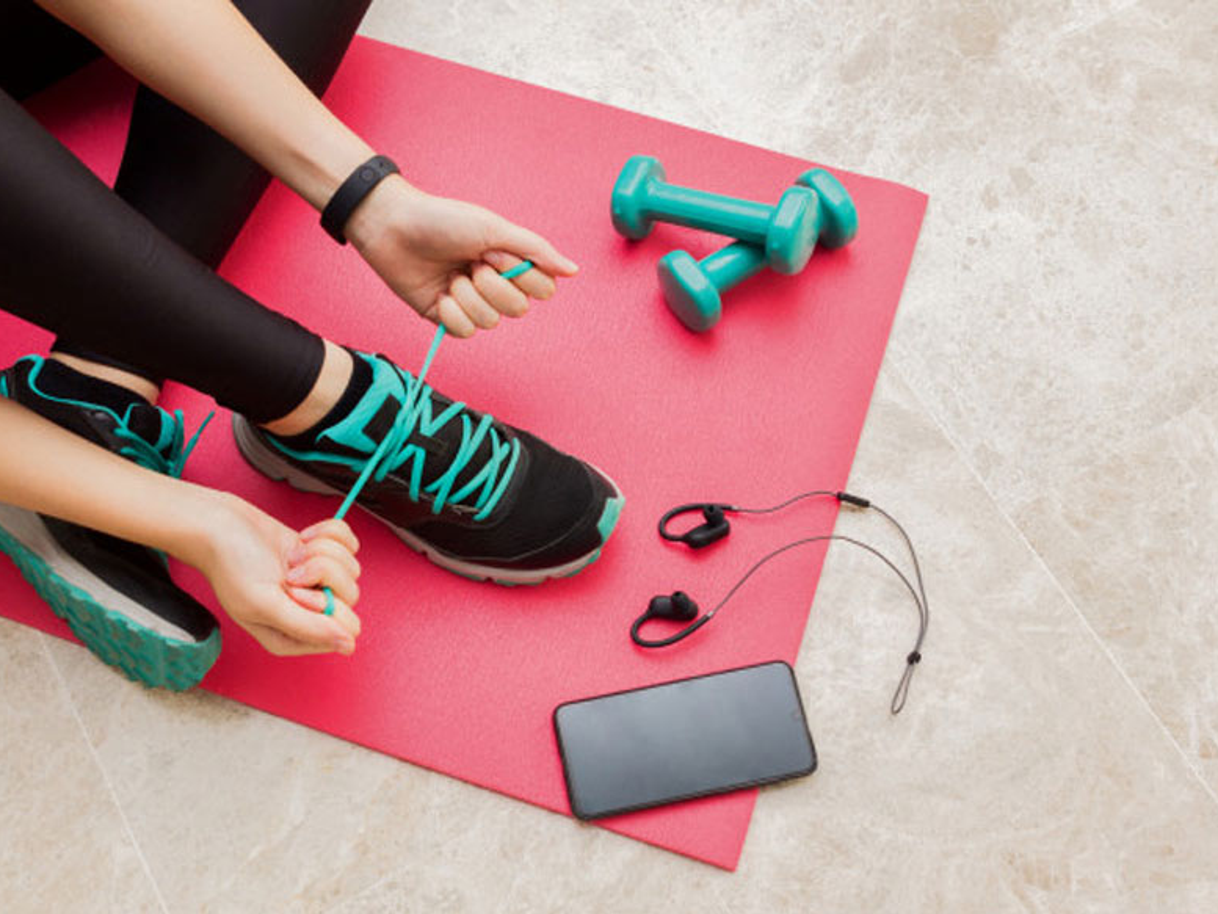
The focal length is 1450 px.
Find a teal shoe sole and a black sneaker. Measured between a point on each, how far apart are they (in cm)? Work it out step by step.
Teal shoe sole: pixel (99, 618), depth ≈ 86.8 cm
Black sneaker: pixel (450, 482), depth ≈ 86.8 cm
Difference across the image ≈ 22.5 cm
Depth difference = 86.8 − 86.8 = 0.0 cm
Total distance = √(difference across the image² + depth difference²) = √(22.5² + 0.0²) = 22.5 cm
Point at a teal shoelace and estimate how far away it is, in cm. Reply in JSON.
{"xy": [461, 458], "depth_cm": 86.7}
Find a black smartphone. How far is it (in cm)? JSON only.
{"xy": [684, 739], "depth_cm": 90.6}
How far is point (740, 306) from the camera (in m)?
0.979
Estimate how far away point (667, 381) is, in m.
0.967
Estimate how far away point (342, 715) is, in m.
0.921
